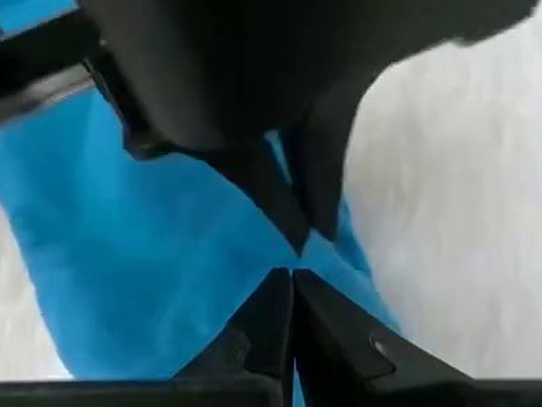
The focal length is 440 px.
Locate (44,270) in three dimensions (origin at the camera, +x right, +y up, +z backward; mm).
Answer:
(-109, -32, -206)

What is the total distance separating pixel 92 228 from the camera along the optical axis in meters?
0.213

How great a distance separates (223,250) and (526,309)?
0.129 metres

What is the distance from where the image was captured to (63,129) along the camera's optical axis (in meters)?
0.229

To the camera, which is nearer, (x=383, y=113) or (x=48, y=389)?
(x=48, y=389)

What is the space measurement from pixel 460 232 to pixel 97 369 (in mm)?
169

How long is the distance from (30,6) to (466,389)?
28.0 cm

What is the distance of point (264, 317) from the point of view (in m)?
0.078

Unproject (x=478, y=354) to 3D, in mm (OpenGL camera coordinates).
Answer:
(84, -62, -183)

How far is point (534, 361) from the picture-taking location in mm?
180

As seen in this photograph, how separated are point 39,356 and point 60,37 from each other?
170mm

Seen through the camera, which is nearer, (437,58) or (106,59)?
(106,59)

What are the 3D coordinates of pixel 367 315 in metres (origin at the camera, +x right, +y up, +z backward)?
(0.017, -0.020, -0.079)

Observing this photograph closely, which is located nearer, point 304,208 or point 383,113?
point 304,208

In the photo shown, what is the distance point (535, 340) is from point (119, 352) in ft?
0.569

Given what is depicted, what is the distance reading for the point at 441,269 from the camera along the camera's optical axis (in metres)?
0.194

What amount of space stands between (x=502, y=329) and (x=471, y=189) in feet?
0.199

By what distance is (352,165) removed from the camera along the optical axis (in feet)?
0.696

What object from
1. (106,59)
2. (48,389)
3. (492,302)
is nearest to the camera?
(48,389)

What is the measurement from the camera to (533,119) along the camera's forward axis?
0.205 m

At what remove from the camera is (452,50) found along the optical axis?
0.220m

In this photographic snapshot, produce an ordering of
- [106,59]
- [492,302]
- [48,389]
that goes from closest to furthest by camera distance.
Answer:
[48,389]
[106,59]
[492,302]

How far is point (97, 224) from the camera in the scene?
21.3cm
